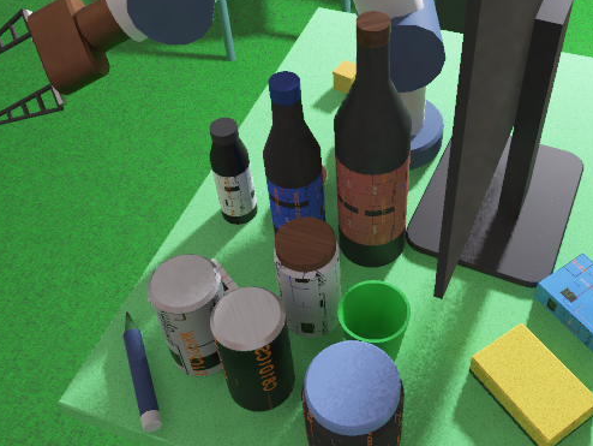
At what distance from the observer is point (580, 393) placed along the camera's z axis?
67.0cm

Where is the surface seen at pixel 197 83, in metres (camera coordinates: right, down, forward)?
(-0.310, -0.437, 2.286)

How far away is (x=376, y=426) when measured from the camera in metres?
0.602

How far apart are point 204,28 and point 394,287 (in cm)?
35.6

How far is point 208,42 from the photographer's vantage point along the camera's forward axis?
2.422 m

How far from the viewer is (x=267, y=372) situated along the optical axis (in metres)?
0.659

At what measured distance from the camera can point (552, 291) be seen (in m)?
0.746

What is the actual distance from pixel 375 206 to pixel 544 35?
232mm

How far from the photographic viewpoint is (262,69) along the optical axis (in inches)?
91.02

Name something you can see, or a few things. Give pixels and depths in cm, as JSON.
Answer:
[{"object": "jar", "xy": [353, 408], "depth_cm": 60.6}, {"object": "marker", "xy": [141, 376], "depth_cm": 73.1}, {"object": "cup", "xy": [375, 315], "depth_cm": 74.2}, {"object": "can", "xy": [187, 310], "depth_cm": 65.4}]

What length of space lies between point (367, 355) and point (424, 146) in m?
0.338

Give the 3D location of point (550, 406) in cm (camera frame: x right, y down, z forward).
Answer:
(23.4, 16.9, 66.5)

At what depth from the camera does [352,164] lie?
2.291 feet

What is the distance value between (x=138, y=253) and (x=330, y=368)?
130.7 cm

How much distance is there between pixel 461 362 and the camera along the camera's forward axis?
731mm
